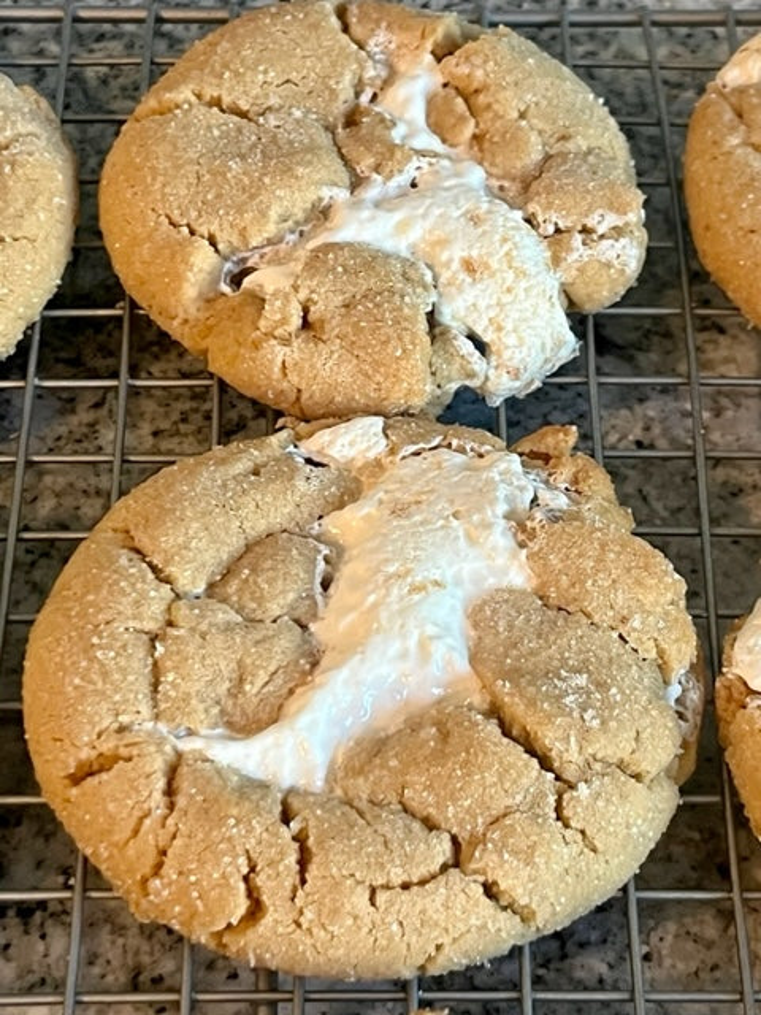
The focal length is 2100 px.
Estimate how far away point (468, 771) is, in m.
0.25
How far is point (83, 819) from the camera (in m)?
0.25
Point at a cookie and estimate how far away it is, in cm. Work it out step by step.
Pixel: (367, 693)
Endpoints: (24, 712), (695, 674)
Size in pixels = √((695 − 24)² + (712 − 674)²) = 672 px
Actual size ≈ 8.2 cm
Depth = focal length × actual size / size in pixels = 2100 × 8.2 / 672 = 25.6 cm
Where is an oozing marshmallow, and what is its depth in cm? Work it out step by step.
Pixel: (392, 598)
Endpoints: (284, 785), (490, 452)
Size in pixels = √((490 − 284)² + (785 − 452)²) = 392 px
Actual size ≈ 4.9 cm
Depth = focal length × actual size / size in pixels = 2100 × 4.9 / 392 = 26.2 cm
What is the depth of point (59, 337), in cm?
30.6
